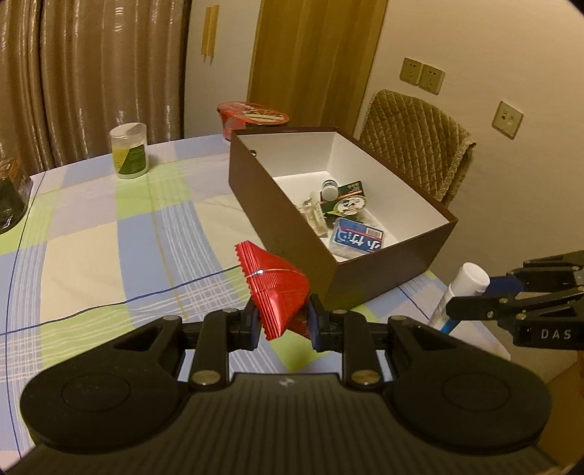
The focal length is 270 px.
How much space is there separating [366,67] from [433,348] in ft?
3.50

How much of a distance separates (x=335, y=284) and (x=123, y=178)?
0.48 metres

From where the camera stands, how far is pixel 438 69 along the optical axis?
2.185 feet

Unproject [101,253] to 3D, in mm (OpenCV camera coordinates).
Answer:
(-285, 31, 349)

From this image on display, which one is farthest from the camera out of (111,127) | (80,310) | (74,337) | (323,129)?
(111,127)

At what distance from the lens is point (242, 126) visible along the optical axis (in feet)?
1.96

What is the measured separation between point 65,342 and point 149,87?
4.556ft

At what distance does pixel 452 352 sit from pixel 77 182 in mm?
662

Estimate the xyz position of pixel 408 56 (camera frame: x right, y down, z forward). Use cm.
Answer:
(42.7, -61.6, 73.3)

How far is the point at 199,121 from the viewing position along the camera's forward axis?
1165mm

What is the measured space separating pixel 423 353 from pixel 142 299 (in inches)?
13.30

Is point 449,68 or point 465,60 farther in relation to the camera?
point 449,68

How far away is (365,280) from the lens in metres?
0.31

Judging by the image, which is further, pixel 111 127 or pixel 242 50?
pixel 111 127

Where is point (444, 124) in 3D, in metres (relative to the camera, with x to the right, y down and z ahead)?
(0.478, -0.332, 0.678)

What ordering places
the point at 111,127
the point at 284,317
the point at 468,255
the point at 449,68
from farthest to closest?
1. the point at 111,127
2. the point at 468,255
3. the point at 449,68
4. the point at 284,317

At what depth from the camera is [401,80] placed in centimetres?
79.7

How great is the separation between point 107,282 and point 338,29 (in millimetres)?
931

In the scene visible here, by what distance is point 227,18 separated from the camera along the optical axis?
27.76 inches

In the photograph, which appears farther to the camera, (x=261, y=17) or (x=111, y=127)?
(x=111, y=127)

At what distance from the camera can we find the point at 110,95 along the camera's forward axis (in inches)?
42.75

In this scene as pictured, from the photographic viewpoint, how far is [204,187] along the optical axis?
20.22 inches

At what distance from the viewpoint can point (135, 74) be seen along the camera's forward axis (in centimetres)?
107.5
